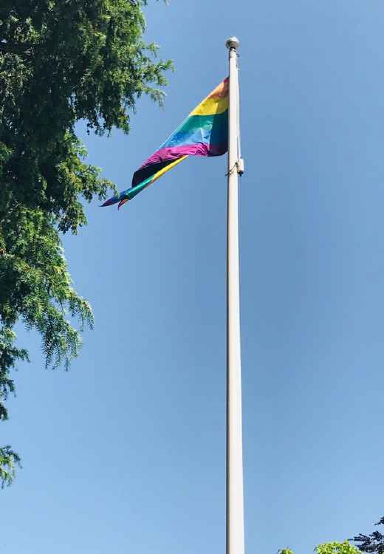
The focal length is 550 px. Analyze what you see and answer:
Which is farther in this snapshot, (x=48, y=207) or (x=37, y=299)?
(x=48, y=207)

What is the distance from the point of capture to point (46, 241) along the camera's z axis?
9617 millimetres

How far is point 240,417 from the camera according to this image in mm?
5438

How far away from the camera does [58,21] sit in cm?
920

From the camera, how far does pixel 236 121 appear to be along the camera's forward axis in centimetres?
765

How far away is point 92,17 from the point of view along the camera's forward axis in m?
9.40

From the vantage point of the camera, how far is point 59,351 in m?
9.99

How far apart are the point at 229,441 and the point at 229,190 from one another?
10.3 feet

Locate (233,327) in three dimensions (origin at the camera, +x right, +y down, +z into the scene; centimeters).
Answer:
(45, 54, 595)

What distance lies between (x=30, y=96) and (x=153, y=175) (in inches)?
127

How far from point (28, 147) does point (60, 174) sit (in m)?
1.41

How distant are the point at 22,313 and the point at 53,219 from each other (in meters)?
2.32

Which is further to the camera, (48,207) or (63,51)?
(48,207)

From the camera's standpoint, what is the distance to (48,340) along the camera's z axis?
32.8ft

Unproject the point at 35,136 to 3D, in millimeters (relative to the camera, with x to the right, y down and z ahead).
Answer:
(-2748, -2464, 9672)

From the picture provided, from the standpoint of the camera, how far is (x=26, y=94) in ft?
32.1

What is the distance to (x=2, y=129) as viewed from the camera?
9.09 meters

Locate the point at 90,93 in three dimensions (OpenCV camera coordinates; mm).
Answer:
(-1923, -3458, 10359)

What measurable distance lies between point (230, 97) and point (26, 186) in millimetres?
4134

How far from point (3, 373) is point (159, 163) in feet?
19.8
